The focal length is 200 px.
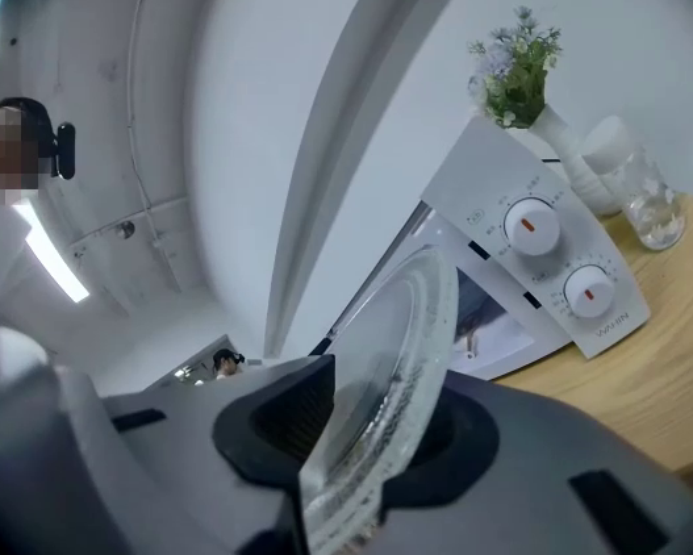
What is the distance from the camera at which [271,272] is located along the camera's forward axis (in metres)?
1.15

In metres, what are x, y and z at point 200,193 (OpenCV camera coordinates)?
(-1.267, -0.695, 1.420)

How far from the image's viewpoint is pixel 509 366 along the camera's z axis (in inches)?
7.90

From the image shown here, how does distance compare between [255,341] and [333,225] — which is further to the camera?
[255,341]

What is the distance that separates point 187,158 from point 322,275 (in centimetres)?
168.4

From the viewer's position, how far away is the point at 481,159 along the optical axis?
0.11m

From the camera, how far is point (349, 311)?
0.33m

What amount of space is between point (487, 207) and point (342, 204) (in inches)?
29.23

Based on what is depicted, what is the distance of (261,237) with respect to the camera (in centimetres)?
104.3

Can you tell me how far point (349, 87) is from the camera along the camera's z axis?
510 millimetres

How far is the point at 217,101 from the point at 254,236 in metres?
0.82

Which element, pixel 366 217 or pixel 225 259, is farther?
pixel 225 259

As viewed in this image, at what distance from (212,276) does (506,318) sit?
285.9 centimetres

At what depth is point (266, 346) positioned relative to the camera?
86.57 inches

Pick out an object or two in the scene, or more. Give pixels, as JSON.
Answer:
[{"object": "dial panel", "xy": [558, 258]}]

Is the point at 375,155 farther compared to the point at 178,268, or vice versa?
the point at 178,268

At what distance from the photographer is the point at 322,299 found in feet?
4.03

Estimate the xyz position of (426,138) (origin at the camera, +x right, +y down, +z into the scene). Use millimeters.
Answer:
(241, -423, 495)
